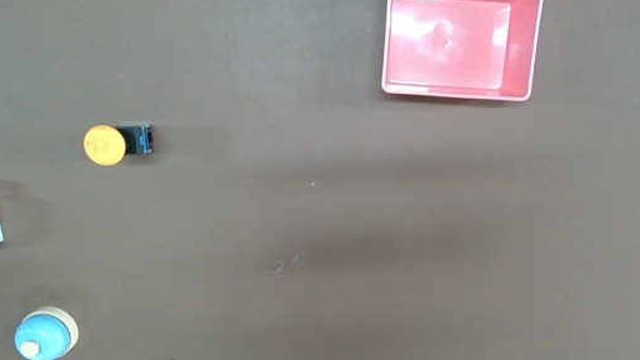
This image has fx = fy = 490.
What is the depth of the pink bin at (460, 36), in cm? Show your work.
Physical size ≈ 15.3 cm
Edges: (386, 31), (537, 42)
Apparent size = √((537 − 386)² + (42 − 31)²) = 151 px
Depth = focal length × physical size ÷ apparent size = 490 × 15.3 ÷ 151 = 49.6 cm
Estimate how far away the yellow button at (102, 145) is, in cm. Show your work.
Physical size ≈ 3.9 cm
Edges: (84, 145), (125, 145)
Apparent size = 125 − 84 = 41 px
Depth = focal length × physical size ÷ apparent size = 490 × 3.9 ÷ 41 = 46.6 cm
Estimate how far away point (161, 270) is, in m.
0.576
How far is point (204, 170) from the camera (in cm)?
54.8
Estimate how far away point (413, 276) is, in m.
0.582
